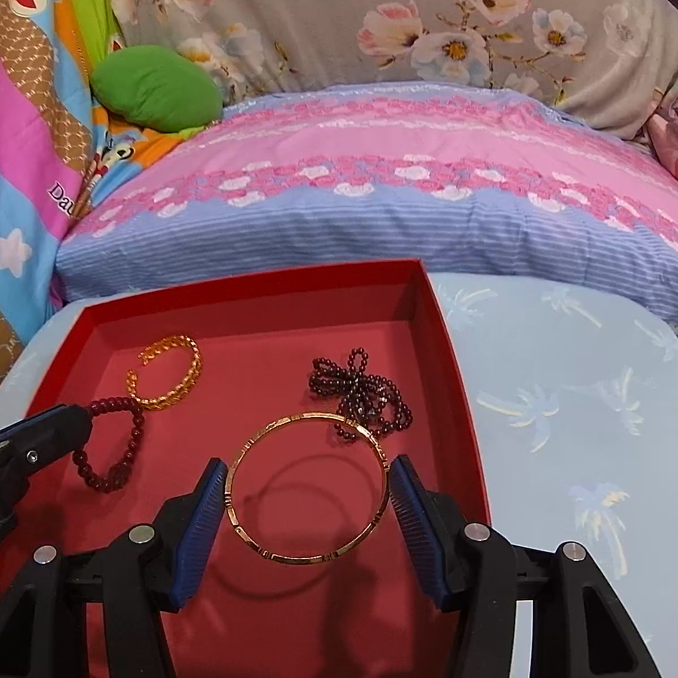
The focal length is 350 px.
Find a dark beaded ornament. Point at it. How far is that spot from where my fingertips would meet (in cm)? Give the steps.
Where the fingertips would meet: at (312, 475), depth ≈ 12.9 cm
Dark beaded ornament: at (365, 395), depth ≈ 18.3 cm
Ahead = object depth − fingertip depth = 18.3 − 12.9 = 5.4 cm
Right of the fingertips ≈ 2.8 cm
Down from the fingertips ≈ -2.8 cm
Total distance = √(ahead² + right² + down²) = √(5.4² + 2.8² + (-2.8)²) = 6.7 cm
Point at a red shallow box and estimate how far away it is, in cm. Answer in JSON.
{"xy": [337, 647], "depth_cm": 11.4}
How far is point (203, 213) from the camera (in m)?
0.306
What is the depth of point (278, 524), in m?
0.155
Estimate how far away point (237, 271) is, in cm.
32.6
